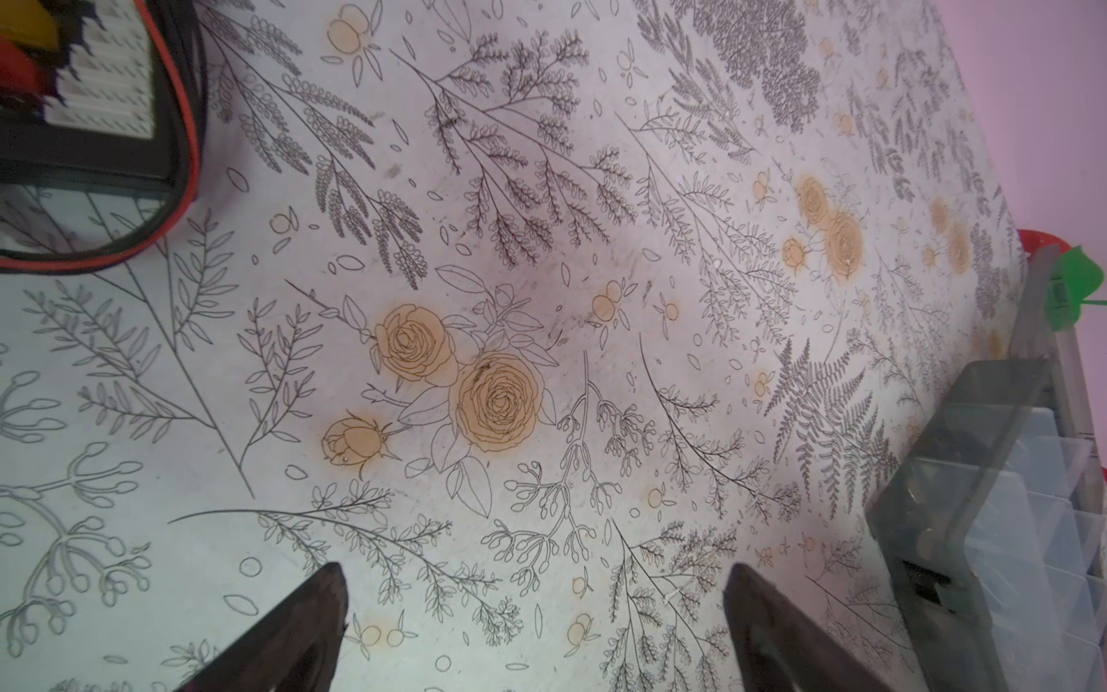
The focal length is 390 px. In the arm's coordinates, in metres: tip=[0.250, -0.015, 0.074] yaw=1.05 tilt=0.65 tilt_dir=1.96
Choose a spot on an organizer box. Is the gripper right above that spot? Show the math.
Organizer box: at (970, 456)
Where the gripper would land: (461, 502)
Error right in the picture ≈ 0.341 m
Error up in the picture ≈ -0.003 m
Picture right, in the arm's axes = (cos(yaw), sin(yaw)) = (cos(1.05), sin(1.05)) = (0.498, 0.867)
Picture up, in the arm's axes = (-sin(yaw), cos(yaw)) = (-0.867, 0.498)
Move = error right * picture right + error up * picture up = 0.341 * (0.498, 0.867) + (-0.003) * (-0.867, 0.498) = (0.172, 0.294) m
Target = tip + move = (0.250, -0.015) + (0.172, 0.294) = (0.422, 0.279) m
Distance to move = sqrt(0.172^2 + 0.294^2) = 0.341 m
Lined up (within 0.02 m)? 0.341 >= 0.02, so no
